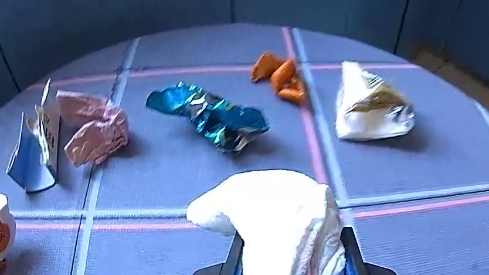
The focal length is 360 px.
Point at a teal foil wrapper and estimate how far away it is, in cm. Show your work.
Pixel: (208, 116)
Endpoints: (199, 135), (215, 95)
Size in pixels = sqrt((215 - 199)^2 + (135 - 95)^2) = 43 px
True size ≈ 3.1 cm
Distance from the camera = focal length * true size / size in pixels = 360 * 3.1 / 43 = 26.0 cm
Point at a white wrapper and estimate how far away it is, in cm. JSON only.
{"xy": [369, 108], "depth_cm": 26.5}
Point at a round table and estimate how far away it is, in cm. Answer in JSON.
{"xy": [442, 248], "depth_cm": 21.6}
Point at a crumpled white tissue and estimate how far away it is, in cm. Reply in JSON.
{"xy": [278, 231], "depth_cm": 10.5}
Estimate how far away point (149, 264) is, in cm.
19.7
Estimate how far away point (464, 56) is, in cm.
138.7
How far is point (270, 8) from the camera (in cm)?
64.5
